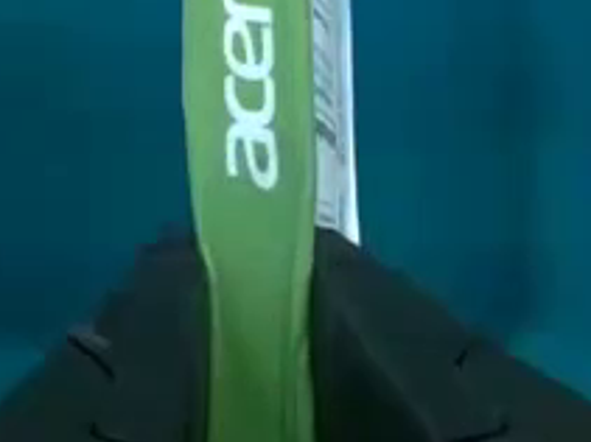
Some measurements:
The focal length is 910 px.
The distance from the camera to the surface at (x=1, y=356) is 24.5 cm.
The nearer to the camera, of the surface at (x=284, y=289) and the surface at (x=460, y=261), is the surface at (x=284, y=289).
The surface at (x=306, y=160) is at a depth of 9.6 cm.
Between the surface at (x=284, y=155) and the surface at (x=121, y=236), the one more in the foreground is the surface at (x=284, y=155).
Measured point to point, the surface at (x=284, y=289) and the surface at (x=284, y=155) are 1.4 cm apart.
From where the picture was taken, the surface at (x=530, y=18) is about 25.0 cm away.
